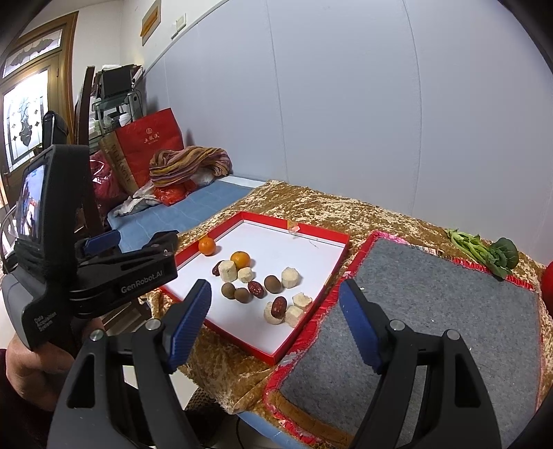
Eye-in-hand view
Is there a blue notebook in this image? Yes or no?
No
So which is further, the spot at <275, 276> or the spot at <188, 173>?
The spot at <188, 173>
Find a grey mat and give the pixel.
<449, 304>
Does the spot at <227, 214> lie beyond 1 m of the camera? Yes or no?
No
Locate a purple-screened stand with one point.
The camera can't see the purple-screened stand from here.
